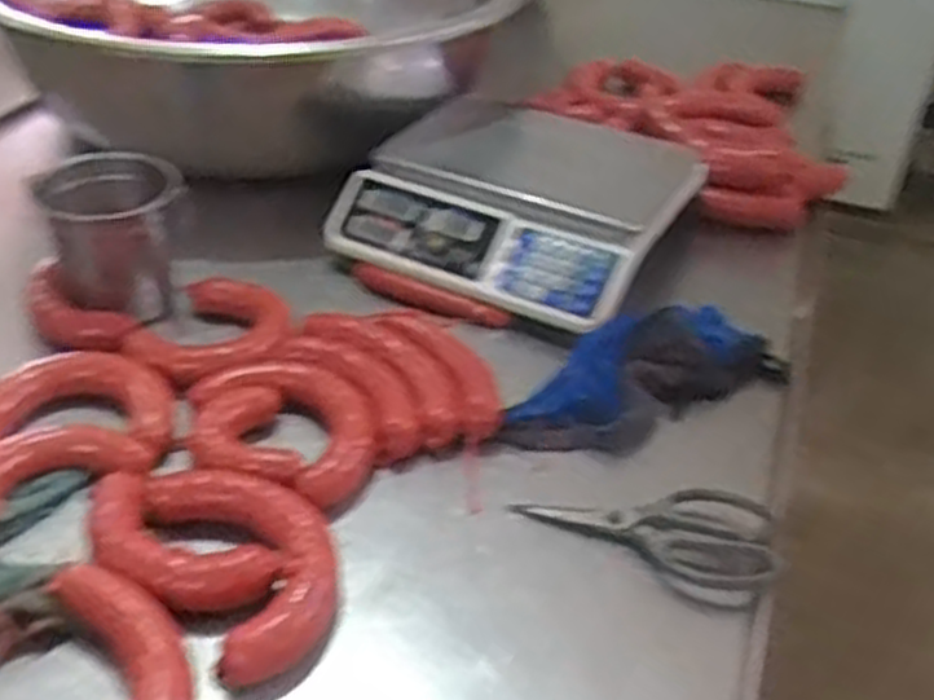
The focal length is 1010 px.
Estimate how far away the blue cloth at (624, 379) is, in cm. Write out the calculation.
Edge pixels: (499, 442), (746, 331)
Actual span ≈ 25.2 cm
Span in the image = √((746 − 499)² + (442 − 331)²) = 271 px
Depth = focal length × actual span / span in the image = 1010 × 25.2 / 271 = 93.9 cm
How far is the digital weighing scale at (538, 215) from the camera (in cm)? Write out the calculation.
Edge pixels: (323, 238), (705, 165)
Actual span ≈ 44.4 cm
Span in the image = √((705 − 323)² + (238 − 165)²) = 389 px
Depth = focal length × actual span / span in the image = 1010 × 44.4 / 389 = 115.3 cm
